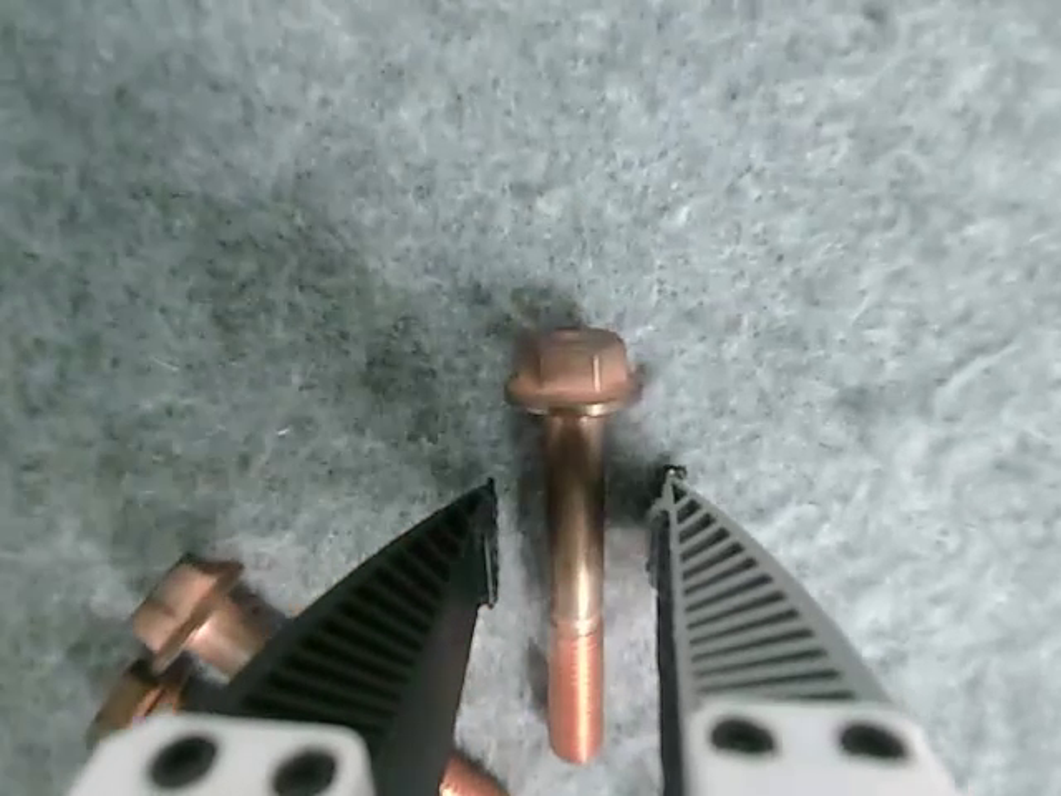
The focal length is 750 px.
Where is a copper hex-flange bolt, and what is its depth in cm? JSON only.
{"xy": [189, 614], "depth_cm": 11.5}
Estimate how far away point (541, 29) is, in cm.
10.5
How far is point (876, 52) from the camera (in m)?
0.105
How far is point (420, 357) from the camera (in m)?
0.115
